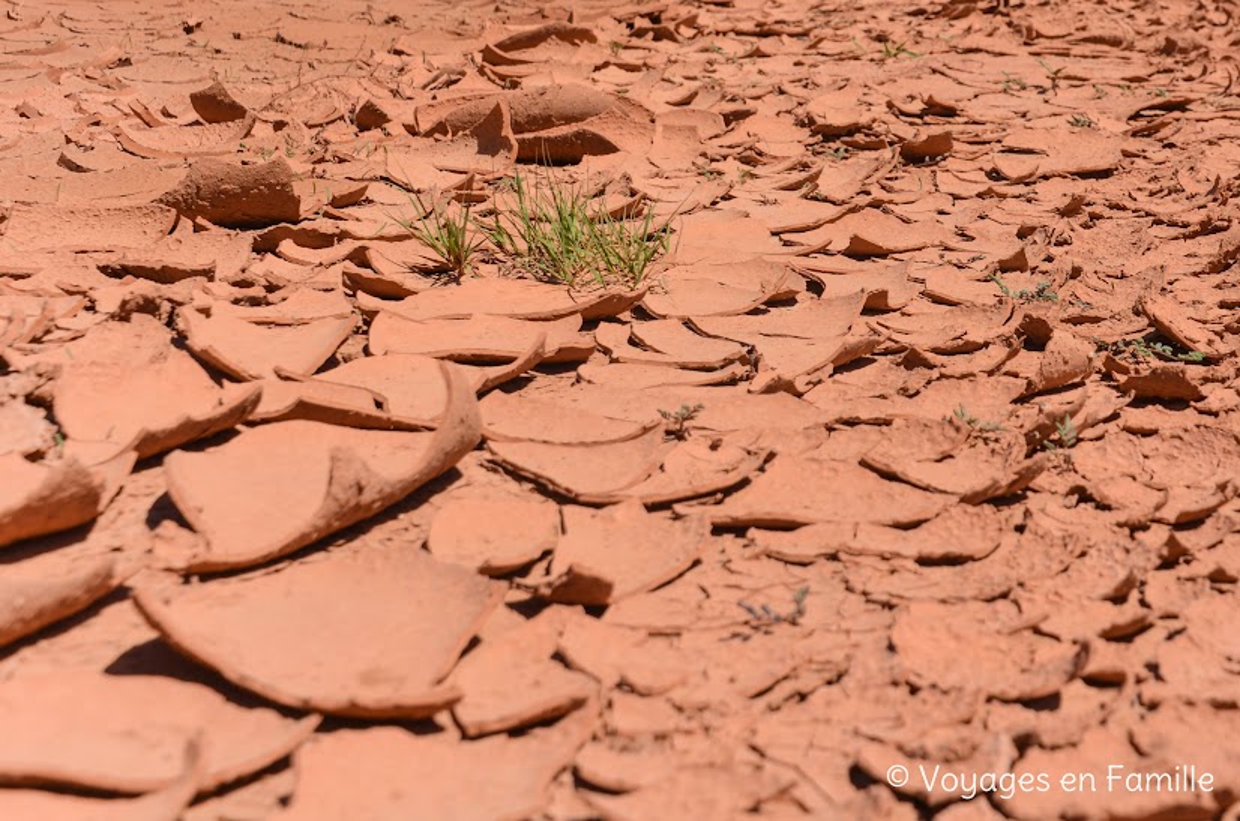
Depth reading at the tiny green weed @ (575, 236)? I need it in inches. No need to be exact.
37

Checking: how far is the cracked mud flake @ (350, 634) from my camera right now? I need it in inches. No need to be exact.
26

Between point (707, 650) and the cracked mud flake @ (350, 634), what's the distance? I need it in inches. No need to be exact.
5

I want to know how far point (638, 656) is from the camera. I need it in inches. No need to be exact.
26

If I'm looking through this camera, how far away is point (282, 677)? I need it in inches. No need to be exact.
25

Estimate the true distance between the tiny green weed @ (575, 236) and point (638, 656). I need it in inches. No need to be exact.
14

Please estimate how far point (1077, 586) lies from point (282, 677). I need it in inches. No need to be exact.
12

